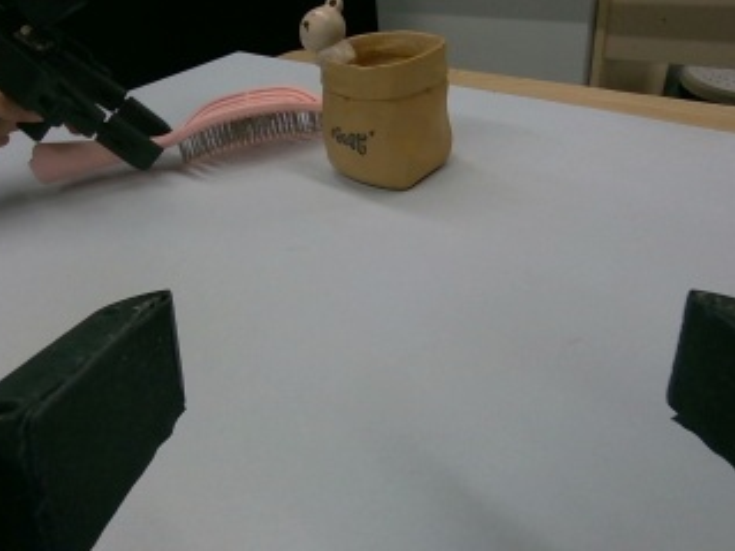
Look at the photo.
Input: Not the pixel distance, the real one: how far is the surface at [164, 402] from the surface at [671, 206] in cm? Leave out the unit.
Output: 26.7
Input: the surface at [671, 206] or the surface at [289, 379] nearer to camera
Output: surface at [289, 379]
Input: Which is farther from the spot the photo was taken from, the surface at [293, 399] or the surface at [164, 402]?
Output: surface at [293, 399]
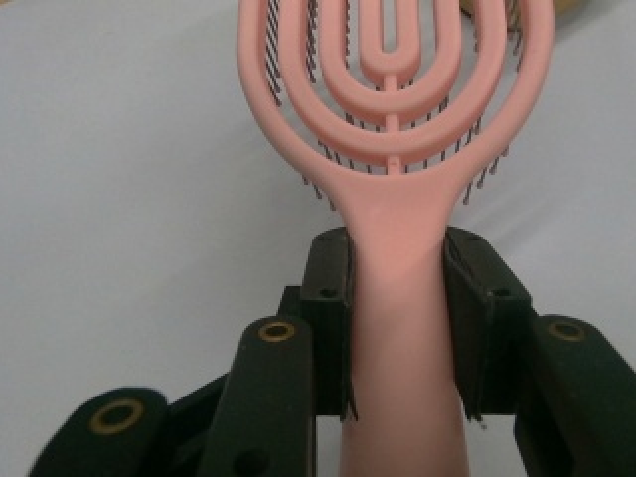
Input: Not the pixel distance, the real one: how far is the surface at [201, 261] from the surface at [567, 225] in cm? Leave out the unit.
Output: 13.8
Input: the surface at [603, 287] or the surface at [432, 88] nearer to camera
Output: surface at [432, 88]
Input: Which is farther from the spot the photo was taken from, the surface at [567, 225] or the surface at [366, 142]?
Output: surface at [567, 225]
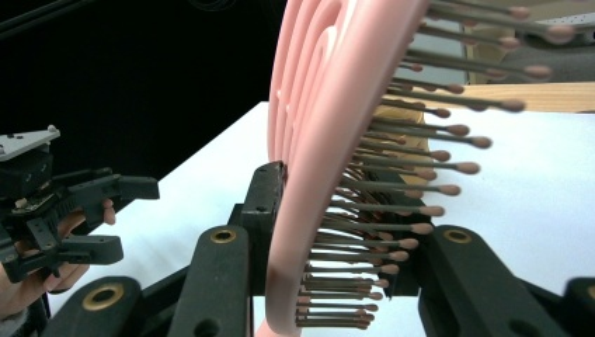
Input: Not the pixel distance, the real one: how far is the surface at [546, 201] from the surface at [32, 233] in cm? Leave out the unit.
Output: 41.3
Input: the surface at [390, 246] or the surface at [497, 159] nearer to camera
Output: surface at [390, 246]
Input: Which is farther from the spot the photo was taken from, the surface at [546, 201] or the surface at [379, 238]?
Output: surface at [546, 201]
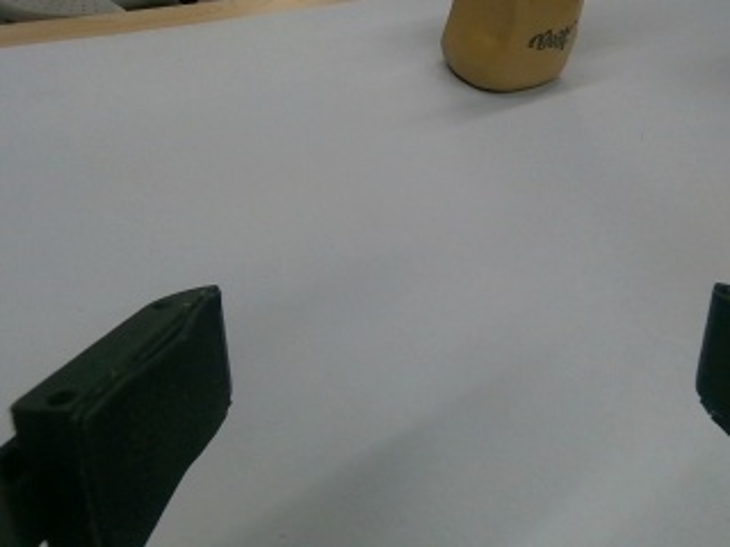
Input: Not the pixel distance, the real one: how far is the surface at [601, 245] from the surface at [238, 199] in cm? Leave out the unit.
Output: 16.3
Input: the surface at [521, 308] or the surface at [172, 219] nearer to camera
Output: surface at [521, 308]
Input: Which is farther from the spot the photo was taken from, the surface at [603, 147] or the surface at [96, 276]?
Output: surface at [603, 147]
